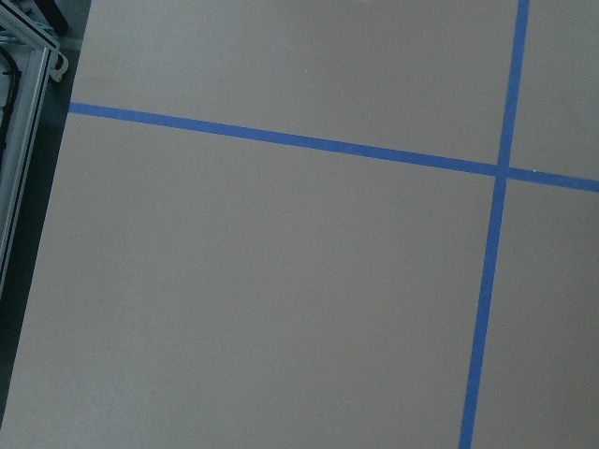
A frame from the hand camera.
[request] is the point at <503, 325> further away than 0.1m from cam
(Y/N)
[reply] Y
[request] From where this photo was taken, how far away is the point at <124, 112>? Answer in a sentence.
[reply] Along the camera's viewing axis, the point at <124, 112> is 41.1cm out.
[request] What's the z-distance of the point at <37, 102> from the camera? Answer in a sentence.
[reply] The range from the camera to the point at <37, 102> is 64.1cm.
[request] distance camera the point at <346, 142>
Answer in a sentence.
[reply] The distance between the lens and the point at <346, 142> is 39.5cm.
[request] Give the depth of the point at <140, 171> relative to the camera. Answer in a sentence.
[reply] From the lens, the point at <140, 171> is about 40.5cm away.
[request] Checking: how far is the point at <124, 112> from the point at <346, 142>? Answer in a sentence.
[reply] Between the point at <124, 112> and the point at <346, 142>, the distance is 21.1cm.
